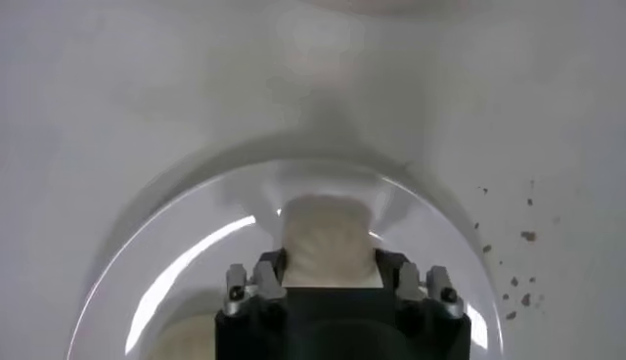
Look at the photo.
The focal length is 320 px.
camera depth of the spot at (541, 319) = 28.4 cm.
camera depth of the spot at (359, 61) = 25.8 cm.
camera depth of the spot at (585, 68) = 28.5 cm.
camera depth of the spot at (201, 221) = 22.9 cm.
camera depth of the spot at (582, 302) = 28.9 cm.
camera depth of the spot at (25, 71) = 22.6 cm.
